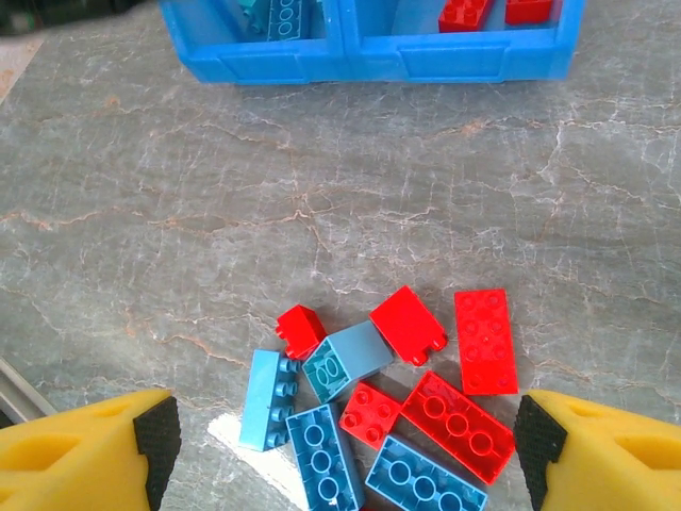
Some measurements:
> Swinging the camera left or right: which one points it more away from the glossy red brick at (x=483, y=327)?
Left
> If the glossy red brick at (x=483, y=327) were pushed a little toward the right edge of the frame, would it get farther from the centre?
Yes
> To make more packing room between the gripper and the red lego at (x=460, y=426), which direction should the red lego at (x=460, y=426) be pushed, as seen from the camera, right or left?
Right
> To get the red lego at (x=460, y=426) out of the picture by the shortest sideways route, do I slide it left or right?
Right
